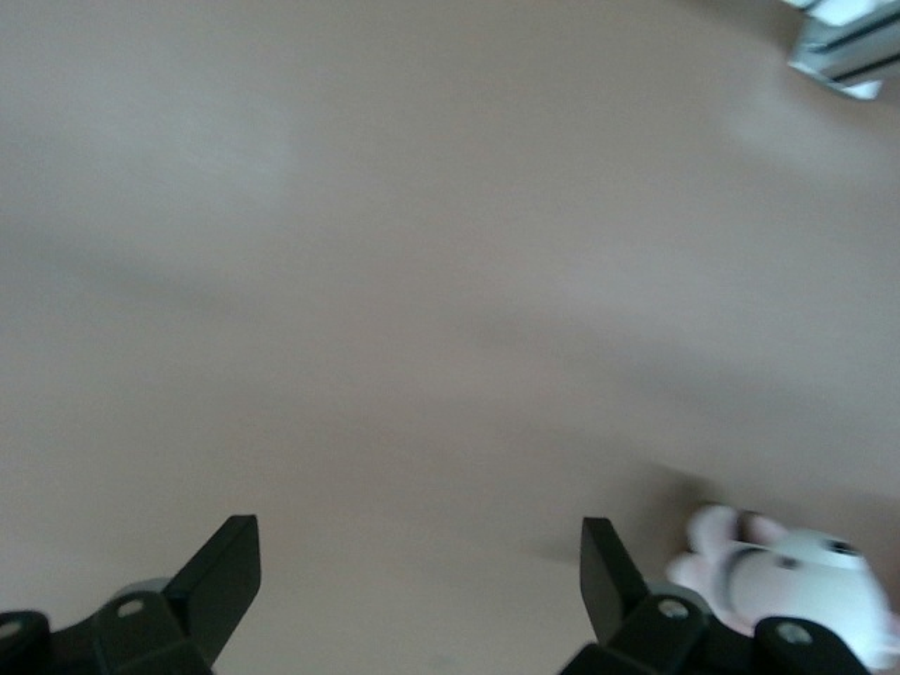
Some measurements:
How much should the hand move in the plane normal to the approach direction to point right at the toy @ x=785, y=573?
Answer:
10.4 in right; 5.4 in down
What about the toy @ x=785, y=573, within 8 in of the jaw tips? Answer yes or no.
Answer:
no
